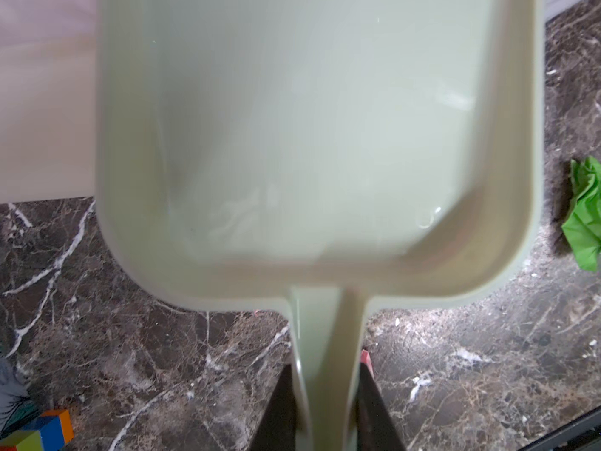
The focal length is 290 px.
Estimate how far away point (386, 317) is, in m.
0.251
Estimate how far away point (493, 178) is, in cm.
8.9
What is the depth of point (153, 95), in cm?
8.9
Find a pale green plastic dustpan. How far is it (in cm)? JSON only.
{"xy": [313, 101], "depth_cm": 9.0}
